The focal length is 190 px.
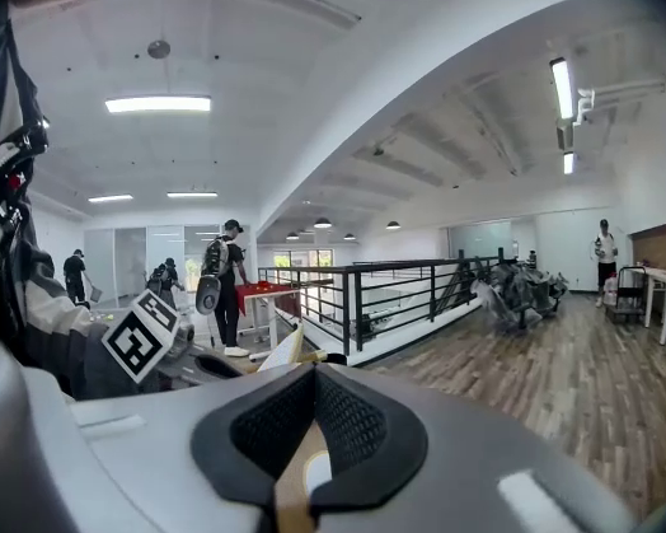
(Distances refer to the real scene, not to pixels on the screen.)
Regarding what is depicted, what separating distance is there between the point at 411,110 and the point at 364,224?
17.339 ft

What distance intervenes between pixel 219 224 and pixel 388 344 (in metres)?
5.35

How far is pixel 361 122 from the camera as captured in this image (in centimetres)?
134.3

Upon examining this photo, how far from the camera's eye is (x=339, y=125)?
1.63m

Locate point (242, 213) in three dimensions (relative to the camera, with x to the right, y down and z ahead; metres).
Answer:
(-2.713, -1.622, 5.286)

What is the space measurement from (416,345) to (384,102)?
247.5cm

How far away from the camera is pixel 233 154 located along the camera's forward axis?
377.8 cm

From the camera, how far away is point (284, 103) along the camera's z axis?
249.8cm

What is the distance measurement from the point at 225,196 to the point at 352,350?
5444 mm

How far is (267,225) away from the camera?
4776 millimetres

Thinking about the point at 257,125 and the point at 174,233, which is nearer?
the point at 257,125

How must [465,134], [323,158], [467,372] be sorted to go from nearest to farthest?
1. [467,372]
2. [323,158]
3. [465,134]

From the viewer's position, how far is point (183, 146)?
3.03 m

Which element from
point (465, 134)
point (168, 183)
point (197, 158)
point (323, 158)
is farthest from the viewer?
point (168, 183)

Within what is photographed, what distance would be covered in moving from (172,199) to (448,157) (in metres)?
7.40

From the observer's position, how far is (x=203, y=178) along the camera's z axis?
456.3 centimetres

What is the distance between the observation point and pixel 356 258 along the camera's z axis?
6435mm

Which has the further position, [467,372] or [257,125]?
[257,125]

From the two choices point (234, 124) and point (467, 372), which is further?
point (234, 124)

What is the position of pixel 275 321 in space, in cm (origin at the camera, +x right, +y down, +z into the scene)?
(-62.8, 60.0, 199.1)

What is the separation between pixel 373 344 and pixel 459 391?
1042 millimetres

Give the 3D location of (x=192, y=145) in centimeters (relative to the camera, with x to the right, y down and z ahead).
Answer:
(-295.4, -261.9, 309.5)

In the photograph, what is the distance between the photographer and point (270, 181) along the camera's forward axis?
4.06m
